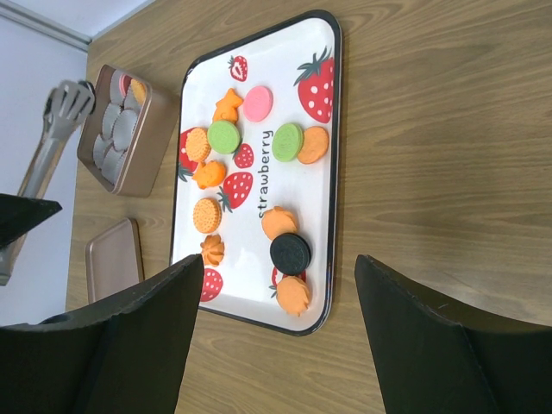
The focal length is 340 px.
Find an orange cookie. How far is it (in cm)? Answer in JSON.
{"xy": [208, 215], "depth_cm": 45.2}
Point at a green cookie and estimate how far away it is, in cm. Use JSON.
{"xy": [286, 142], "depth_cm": 38.2}
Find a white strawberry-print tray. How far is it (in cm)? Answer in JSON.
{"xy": [260, 183], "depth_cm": 41.6}
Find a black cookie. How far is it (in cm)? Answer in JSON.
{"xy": [290, 250], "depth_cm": 35.6}
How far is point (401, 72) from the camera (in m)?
0.323
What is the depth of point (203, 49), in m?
0.510
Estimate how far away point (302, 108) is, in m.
0.385
